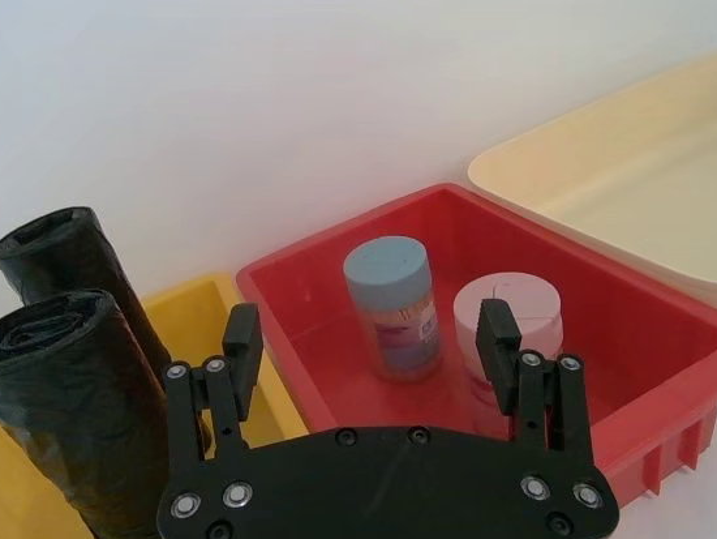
further back: the slimmer black roll at (64, 253) or the garbage bag at (64, 428): the slimmer black roll
further back: point (712, 234) or point (677, 444): point (712, 234)
further back: point (597, 294) or point (359, 208): point (359, 208)
further back: point (124, 531) or point (395, 342): point (395, 342)
estimated 3D distance, the slimmer black roll at (64, 253) to the garbage bag at (64, 428): 99 mm
camera depth of point (537, 99): 469 mm
